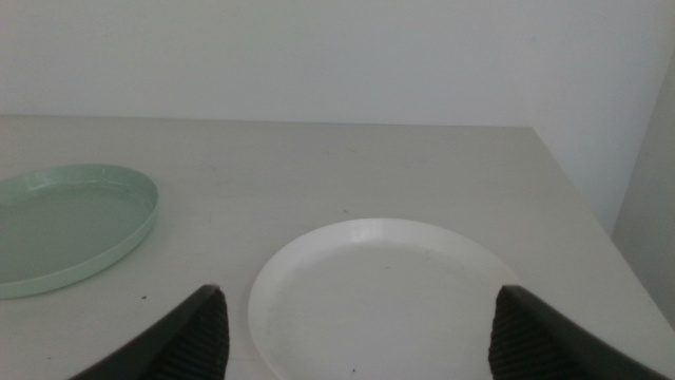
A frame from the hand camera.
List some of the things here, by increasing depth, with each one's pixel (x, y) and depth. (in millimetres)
white plate: [387, 299], 342 mm
green plate: [60, 226], 432 mm

